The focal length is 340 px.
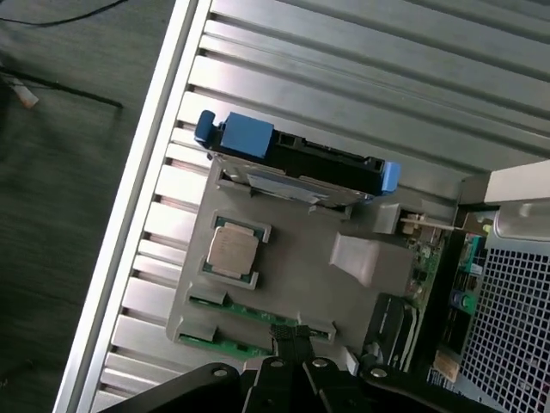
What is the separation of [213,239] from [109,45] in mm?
1228

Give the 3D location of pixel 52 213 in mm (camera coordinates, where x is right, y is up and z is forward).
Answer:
(-787, -12, 1191)

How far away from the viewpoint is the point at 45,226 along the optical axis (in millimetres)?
1188

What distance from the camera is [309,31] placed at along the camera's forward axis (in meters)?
0.356

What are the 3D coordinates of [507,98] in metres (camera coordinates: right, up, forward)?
(0.250, 0.120, 0.359)

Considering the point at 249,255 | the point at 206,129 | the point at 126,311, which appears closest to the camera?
the point at 206,129

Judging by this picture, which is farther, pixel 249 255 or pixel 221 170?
pixel 249 255

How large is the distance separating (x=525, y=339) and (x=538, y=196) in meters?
0.100

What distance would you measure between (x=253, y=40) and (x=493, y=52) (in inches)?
10.20

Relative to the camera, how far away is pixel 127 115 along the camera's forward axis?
1.209m

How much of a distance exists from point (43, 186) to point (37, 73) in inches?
16.41

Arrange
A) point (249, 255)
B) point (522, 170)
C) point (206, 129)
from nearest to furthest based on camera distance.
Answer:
point (206, 129)
point (522, 170)
point (249, 255)

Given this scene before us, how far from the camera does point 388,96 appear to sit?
14.01 inches

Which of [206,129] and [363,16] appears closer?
[206,129]

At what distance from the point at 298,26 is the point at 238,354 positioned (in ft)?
1.107

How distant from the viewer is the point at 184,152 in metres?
0.350

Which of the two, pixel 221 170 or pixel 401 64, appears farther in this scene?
pixel 401 64

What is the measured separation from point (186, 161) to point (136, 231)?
0.089 meters

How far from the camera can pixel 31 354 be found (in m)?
1.167

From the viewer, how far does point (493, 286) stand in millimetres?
278

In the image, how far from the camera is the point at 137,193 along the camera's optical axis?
1.155 feet

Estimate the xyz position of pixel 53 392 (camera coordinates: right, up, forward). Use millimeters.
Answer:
(-763, -630, 1158)

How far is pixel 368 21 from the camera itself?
14.14 inches
